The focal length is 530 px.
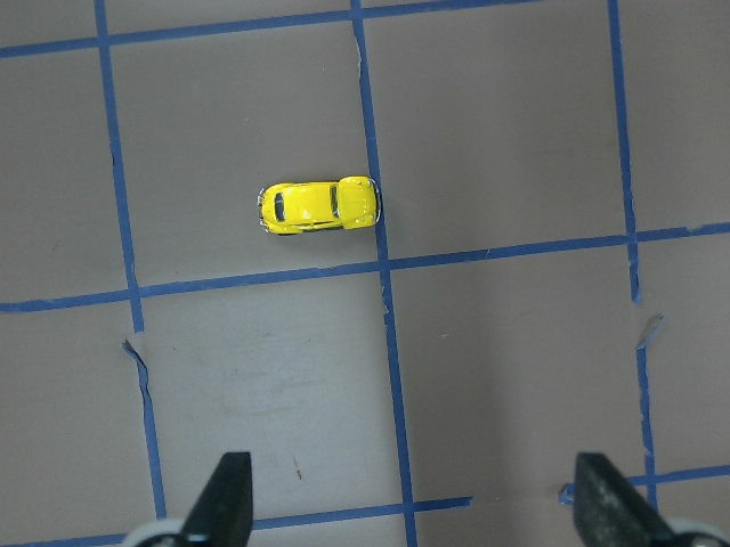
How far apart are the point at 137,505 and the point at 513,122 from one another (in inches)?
20.48

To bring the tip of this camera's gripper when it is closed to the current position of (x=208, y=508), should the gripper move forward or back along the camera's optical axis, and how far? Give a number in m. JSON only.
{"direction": "back", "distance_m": 0.045}

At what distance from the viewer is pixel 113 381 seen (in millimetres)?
508

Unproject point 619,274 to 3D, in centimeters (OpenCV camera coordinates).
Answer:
(24.3, 0.1, 51.2)

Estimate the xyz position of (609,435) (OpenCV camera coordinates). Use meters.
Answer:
(0.236, 0.161, 0.519)

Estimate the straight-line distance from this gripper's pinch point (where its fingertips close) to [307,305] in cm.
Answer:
35.7

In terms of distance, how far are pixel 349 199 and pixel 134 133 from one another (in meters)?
0.218

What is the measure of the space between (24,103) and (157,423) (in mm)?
329

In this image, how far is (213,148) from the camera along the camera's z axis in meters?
0.500

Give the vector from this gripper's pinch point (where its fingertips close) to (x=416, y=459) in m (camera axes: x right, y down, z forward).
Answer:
(0.034, 0.125, 0.356)

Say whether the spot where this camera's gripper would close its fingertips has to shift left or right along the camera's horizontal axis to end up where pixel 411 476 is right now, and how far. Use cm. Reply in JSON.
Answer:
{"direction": "right", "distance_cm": 2.9}

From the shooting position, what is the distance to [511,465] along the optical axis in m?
0.519

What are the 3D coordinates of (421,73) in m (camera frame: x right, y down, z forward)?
(0.049, -0.189, 0.500)

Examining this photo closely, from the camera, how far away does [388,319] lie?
51.0cm

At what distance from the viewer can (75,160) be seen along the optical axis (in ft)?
1.633

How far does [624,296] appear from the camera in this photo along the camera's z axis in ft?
1.683

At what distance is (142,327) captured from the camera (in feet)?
1.661

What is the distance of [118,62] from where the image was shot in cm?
49.4

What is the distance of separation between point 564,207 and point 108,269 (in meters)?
0.440

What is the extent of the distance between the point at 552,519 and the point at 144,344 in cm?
43.5

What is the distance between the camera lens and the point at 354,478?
20.33 inches

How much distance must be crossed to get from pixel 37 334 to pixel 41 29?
289 millimetres
